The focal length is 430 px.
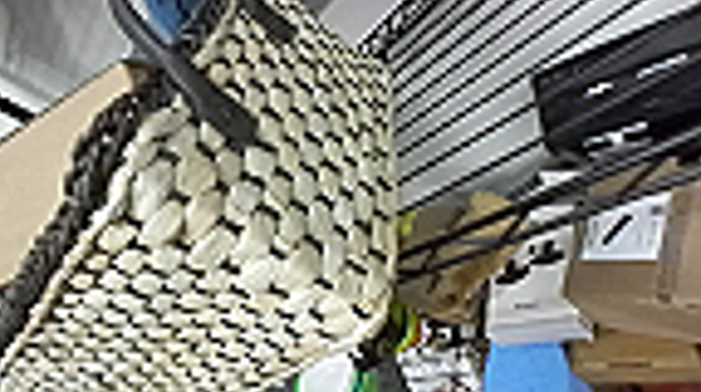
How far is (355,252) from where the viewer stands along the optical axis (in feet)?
0.809

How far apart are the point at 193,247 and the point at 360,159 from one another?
0.404 feet

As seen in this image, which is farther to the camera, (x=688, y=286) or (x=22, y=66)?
(x=22, y=66)

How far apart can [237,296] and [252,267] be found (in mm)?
28

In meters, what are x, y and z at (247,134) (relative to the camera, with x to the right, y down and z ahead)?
(-0.050, -0.030, 0.209)

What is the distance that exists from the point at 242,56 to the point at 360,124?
9.2cm

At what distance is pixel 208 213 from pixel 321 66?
14.8cm

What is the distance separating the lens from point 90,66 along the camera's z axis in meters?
0.724

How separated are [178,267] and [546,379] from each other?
47.9cm

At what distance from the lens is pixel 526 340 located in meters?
0.539

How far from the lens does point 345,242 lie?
24.4cm

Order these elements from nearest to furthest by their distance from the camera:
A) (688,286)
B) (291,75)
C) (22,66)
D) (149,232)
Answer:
1. (149,232)
2. (291,75)
3. (688,286)
4. (22,66)

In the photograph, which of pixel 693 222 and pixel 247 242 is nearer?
pixel 247 242

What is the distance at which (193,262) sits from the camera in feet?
0.683

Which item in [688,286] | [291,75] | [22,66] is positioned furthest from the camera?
[22,66]

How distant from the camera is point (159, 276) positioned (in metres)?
0.220

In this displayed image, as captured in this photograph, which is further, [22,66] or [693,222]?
[22,66]

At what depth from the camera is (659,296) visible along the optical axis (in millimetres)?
408

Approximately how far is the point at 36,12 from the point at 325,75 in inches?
24.84

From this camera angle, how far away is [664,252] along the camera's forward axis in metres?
0.425

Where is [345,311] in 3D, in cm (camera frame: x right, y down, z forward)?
(-0.3, 6.5, 23.8)

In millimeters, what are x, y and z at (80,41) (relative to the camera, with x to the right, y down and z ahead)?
(-438, -251, 689)

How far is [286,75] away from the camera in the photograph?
26.6 cm
